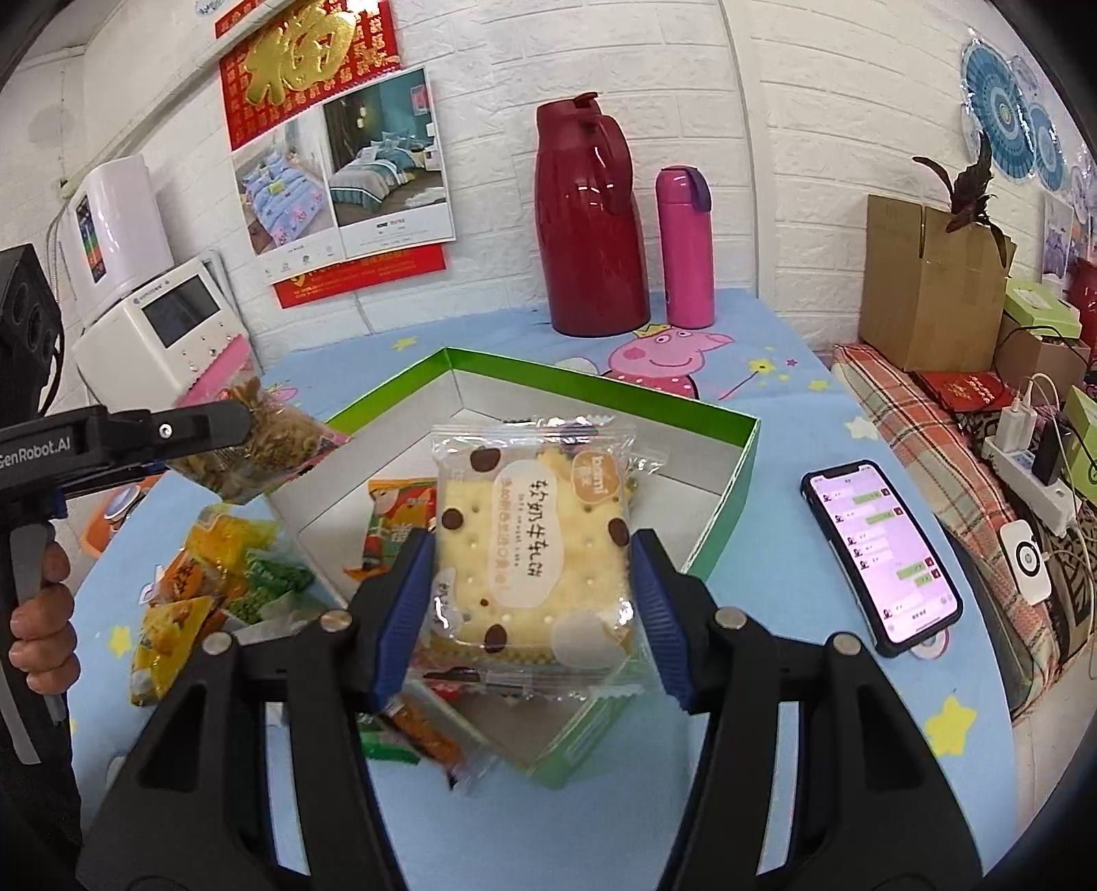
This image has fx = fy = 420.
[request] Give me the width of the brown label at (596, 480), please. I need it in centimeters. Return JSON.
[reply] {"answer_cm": 1.4}
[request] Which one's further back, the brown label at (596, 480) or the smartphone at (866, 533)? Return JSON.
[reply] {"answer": "smartphone"}
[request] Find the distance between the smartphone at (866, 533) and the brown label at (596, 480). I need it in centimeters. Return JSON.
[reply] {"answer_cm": 20.2}
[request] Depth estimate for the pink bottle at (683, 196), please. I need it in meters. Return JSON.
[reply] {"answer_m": 0.388}
